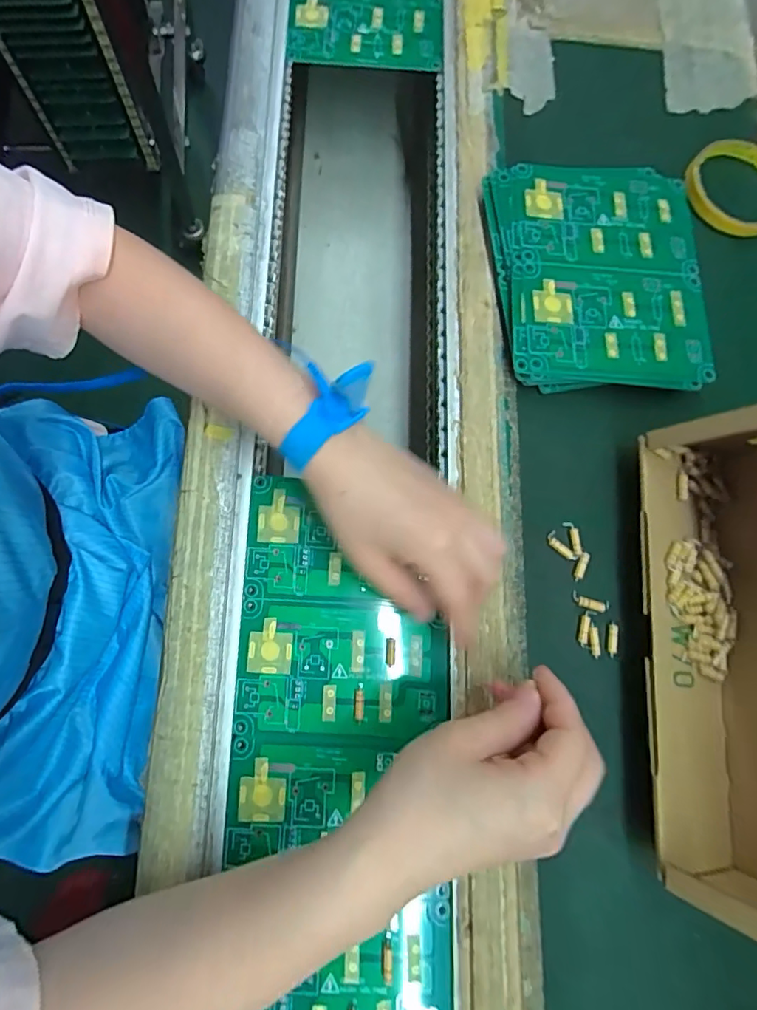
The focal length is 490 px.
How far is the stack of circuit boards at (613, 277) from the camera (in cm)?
36.7
